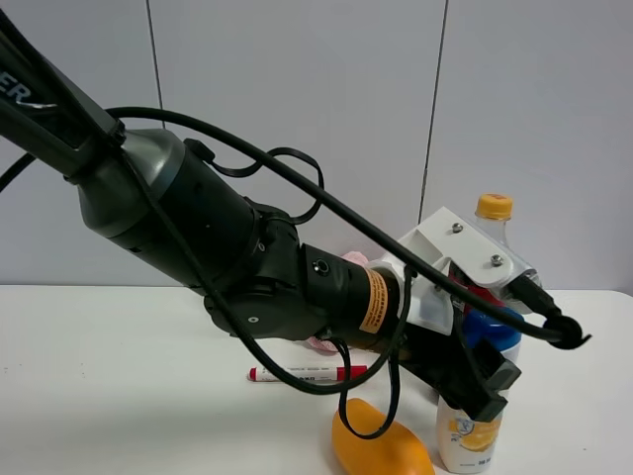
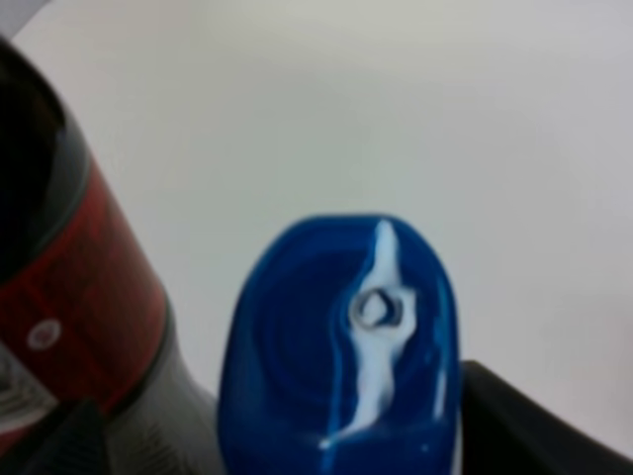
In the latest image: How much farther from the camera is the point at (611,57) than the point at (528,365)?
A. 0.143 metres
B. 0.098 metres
A.

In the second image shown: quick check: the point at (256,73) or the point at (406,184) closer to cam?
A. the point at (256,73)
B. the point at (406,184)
B.

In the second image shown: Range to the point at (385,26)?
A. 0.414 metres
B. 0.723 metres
A.

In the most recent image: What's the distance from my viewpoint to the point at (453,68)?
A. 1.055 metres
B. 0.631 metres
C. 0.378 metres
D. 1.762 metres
C.

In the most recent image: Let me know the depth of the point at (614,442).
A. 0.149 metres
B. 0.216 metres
B.

